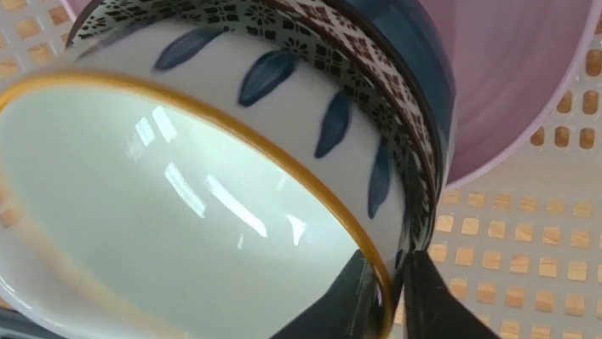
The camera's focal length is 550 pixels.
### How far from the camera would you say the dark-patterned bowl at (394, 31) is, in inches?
5 in.

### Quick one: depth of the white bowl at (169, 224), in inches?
7 in.

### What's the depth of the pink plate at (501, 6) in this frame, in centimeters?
19 cm.

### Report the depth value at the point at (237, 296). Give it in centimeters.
18 cm.

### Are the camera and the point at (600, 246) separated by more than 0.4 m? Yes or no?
No.

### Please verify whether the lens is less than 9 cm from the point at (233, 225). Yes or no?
No.

